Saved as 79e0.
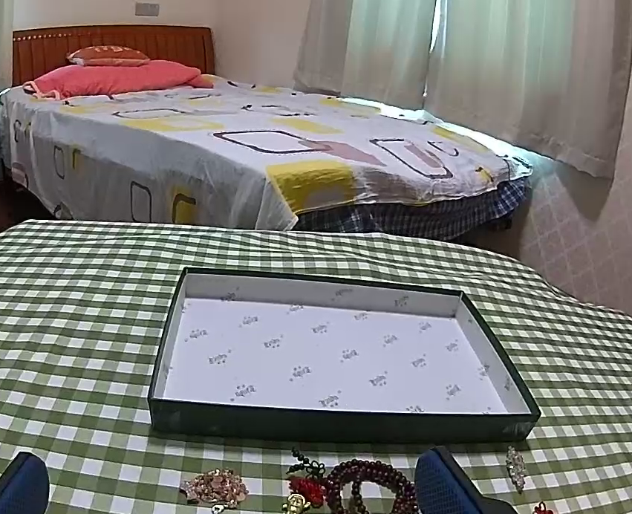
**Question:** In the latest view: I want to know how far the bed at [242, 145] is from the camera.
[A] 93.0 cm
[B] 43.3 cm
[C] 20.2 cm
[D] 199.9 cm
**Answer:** [A] 93.0 cm

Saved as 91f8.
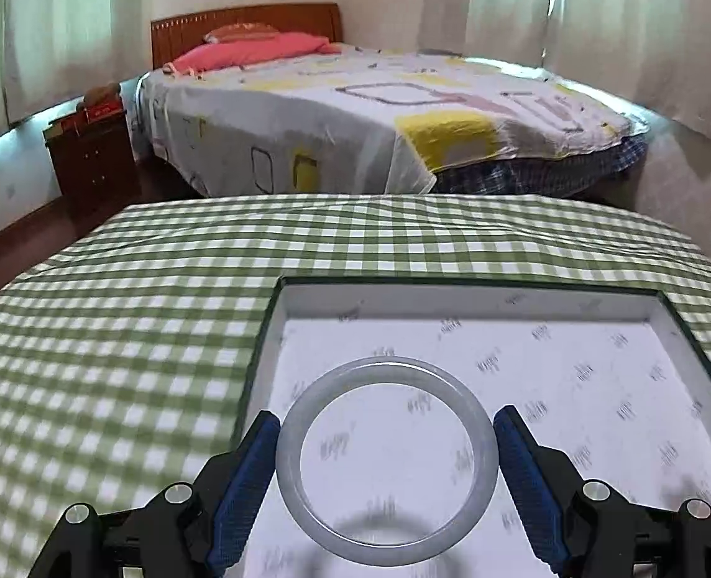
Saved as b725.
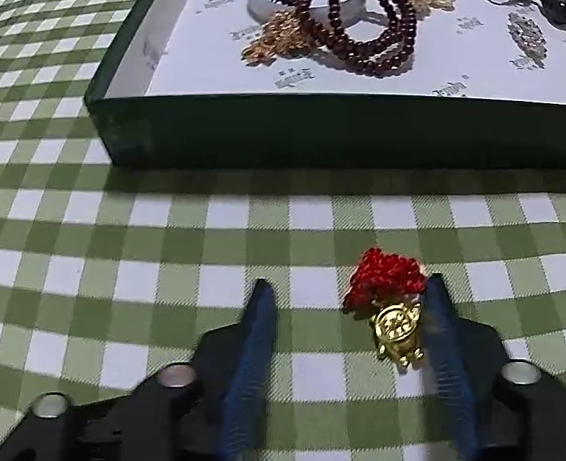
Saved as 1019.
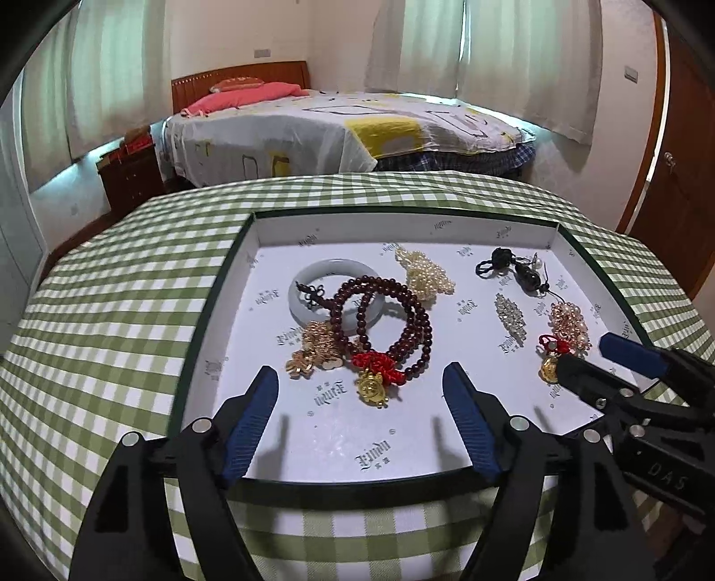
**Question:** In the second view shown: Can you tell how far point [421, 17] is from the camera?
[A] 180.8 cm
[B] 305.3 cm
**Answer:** [A] 180.8 cm

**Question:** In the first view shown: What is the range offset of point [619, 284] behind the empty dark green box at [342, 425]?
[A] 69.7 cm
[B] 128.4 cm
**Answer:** [B] 128.4 cm

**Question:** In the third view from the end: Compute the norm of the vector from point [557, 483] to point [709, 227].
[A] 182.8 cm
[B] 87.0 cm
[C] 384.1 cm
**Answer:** [A] 182.8 cm

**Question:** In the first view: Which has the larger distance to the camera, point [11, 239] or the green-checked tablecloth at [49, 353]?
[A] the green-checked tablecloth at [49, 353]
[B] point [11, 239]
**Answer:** [B] point [11, 239]

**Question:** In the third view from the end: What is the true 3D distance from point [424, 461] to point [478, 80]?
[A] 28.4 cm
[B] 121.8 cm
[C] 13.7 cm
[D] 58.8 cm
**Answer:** [B] 121.8 cm

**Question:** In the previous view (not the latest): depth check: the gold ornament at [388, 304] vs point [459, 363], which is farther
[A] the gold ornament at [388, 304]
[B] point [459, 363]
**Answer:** [A] the gold ornament at [388, 304]

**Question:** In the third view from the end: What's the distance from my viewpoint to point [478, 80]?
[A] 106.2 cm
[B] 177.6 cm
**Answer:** [A] 106.2 cm

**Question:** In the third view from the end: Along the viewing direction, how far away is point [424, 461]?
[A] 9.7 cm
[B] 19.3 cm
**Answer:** [B] 19.3 cm

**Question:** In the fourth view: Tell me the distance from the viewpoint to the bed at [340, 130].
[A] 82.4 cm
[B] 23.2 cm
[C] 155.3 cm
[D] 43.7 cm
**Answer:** [D] 43.7 cm

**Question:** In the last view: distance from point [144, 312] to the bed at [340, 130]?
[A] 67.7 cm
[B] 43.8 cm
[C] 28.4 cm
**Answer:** [B] 43.8 cm

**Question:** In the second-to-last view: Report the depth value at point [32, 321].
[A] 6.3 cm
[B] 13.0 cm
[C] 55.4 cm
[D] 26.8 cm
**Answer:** [B] 13.0 cm

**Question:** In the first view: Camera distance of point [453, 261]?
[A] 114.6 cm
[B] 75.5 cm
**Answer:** [B] 75.5 cm

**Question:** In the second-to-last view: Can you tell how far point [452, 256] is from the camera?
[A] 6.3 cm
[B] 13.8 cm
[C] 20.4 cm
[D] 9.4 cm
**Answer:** [B] 13.8 cm

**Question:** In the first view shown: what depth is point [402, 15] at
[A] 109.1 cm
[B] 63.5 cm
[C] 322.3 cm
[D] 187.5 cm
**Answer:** [D] 187.5 cm

